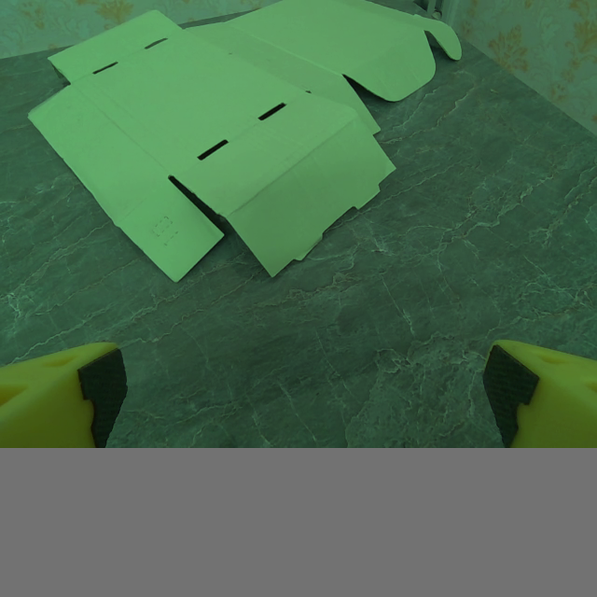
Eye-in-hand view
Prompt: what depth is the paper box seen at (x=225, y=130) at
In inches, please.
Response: 8.5 inches

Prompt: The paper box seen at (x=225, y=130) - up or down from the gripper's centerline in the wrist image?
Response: Up

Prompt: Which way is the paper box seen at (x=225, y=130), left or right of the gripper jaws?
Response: Left

